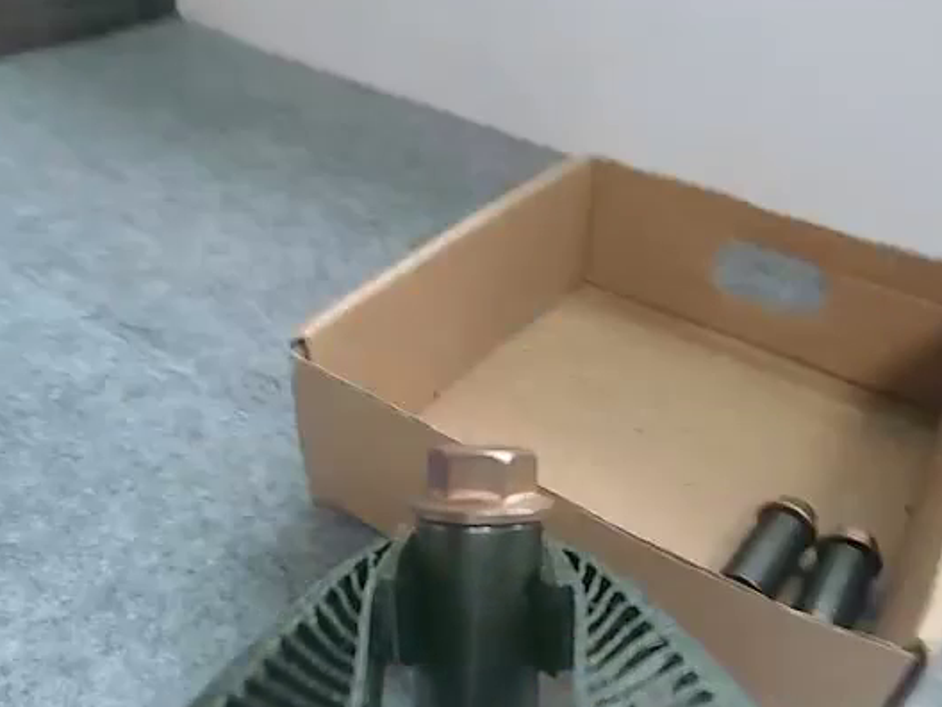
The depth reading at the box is 0.35 meters.
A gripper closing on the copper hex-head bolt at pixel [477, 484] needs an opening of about 0.01 meters.
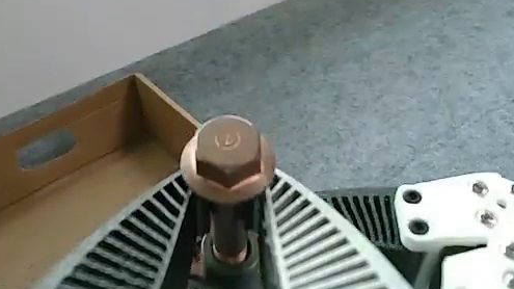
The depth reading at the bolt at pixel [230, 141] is 0.11 meters.
